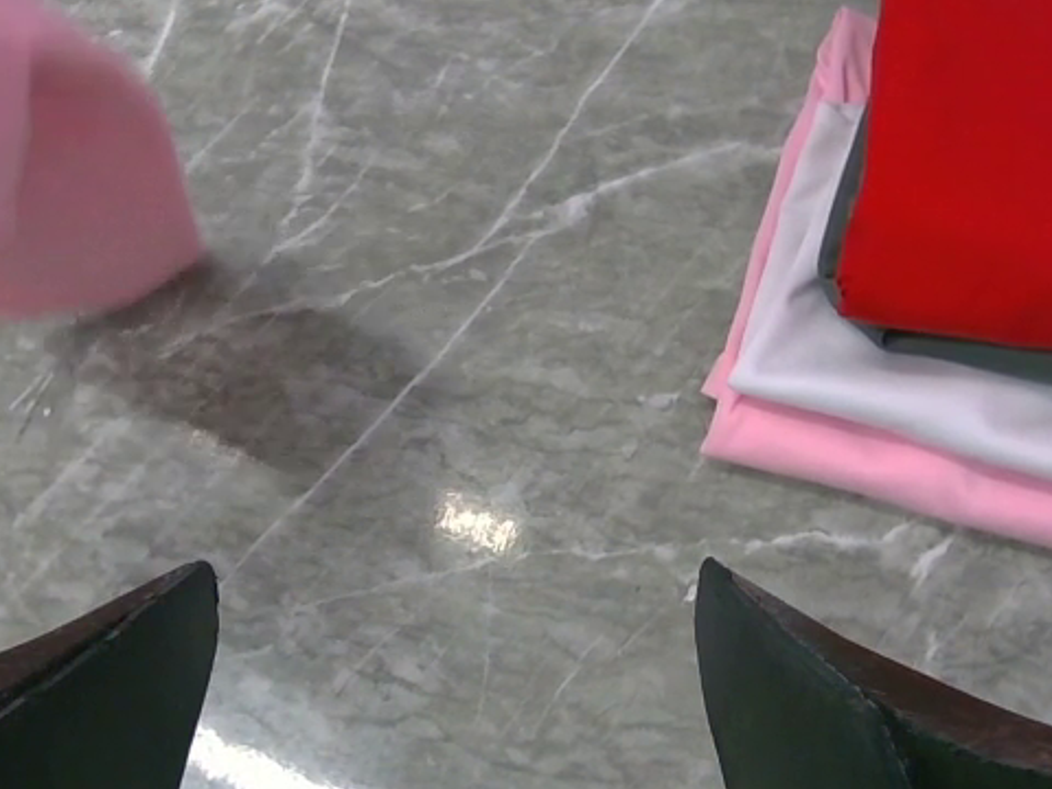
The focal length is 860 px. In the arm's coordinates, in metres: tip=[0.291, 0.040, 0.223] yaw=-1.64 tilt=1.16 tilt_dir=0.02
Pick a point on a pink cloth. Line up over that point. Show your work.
Pink cloth: at (827, 450)
Spot straight below the gripper: (586, 663)
Gap right in the image ≈ 0.098 m
Gap up in the image ≈ 0.077 m
Image right, in the arm's axes = (cos(yaw), sin(yaw)) = (cos(-1.64), sin(-1.64)) = (-0.069, -0.998)
Image up, in the arm's axes = (-sin(yaw), cos(yaw)) = (0.998, -0.069)
Move = gap right × image right + gap up × image up = 0.098 × (-0.069, -0.998) + 0.077 × (0.998, -0.069) = (0.070, -0.103) m
Goal = tip + move = (0.291, 0.040) + (0.070, -0.103) = (0.361, -0.063) m
Length of the move = √(0.070² + (-0.103)²) = 0.125 m
Lined up to begin with (within 0.02 m)? 0.125 ≥ 0.02, so no
